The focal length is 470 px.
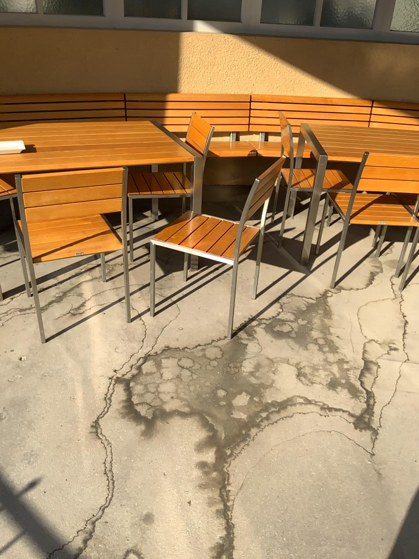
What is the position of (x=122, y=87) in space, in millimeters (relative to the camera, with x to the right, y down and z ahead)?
(-724, -1564, 3840)

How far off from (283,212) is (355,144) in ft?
2.68

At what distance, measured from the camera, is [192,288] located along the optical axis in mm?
2785

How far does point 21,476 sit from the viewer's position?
165cm

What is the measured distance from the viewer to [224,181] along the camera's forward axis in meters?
4.29

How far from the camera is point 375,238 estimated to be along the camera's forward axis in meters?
3.53

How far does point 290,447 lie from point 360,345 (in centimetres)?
82

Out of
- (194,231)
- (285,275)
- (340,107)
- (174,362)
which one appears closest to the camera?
(174,362)

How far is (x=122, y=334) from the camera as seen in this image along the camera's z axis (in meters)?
2.38

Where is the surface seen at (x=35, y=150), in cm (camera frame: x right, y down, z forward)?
(-95, -69, 252)

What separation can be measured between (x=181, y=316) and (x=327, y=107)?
2.63 metres

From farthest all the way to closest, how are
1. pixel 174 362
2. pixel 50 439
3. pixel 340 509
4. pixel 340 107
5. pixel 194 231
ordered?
pixel 340 107 > pixel 194 231 > pixel 174 362 > pixel 50 439 > pixel 340 509

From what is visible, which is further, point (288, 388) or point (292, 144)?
point (292, 144)

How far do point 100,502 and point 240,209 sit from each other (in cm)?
297

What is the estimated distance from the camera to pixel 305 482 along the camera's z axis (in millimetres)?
1693

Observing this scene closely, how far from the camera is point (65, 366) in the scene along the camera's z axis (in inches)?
84.6

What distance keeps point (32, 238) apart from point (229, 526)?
57.9 inches

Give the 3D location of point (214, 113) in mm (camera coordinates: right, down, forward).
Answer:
(30, -1430, 4070)

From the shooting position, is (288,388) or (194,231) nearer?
(288,388)

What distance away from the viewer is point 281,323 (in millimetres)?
2561

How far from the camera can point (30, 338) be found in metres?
2.31

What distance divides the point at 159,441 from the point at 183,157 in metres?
1.52

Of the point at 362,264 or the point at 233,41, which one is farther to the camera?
the point at 233,41
